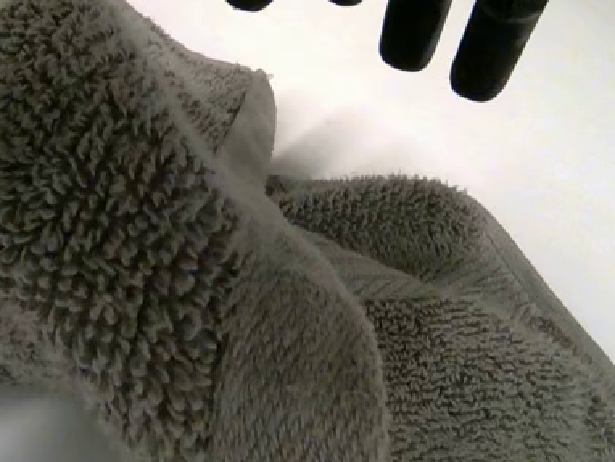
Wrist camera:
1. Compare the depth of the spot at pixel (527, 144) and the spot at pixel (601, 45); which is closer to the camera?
The spot at pixel (527, 144).
